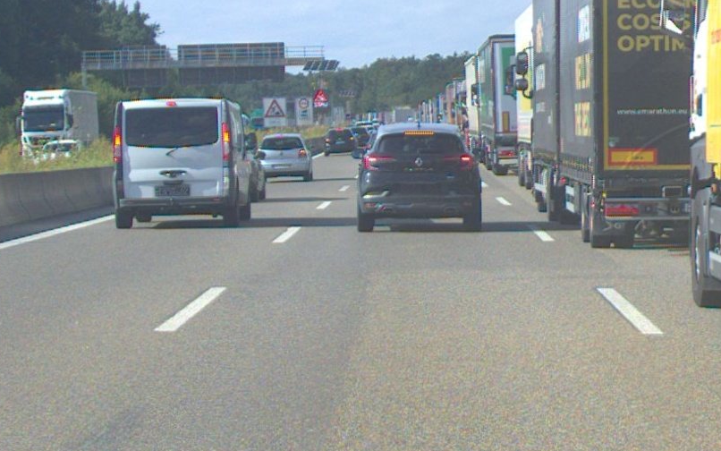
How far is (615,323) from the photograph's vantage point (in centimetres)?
2316

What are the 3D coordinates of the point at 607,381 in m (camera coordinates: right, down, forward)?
(1.46, 0.92, 18.09)

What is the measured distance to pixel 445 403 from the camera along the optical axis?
54.6 ft

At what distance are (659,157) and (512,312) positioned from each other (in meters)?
11.1

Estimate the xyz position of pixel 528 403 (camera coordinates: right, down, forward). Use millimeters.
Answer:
(920, 965, 16775)

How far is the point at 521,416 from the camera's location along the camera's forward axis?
1585 centimetres

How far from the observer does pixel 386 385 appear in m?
17.7

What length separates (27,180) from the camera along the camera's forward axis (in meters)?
50.3

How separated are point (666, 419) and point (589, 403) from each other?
111 cm

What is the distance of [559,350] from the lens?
2031 centimetres

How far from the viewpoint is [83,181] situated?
58152 millimetres

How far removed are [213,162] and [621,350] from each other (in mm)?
25947

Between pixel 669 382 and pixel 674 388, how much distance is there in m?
0.50

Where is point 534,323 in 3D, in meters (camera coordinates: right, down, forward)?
(1.32, 0.74, 23.26)

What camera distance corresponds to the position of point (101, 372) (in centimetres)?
1845

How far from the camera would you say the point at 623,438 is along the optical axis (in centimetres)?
1480
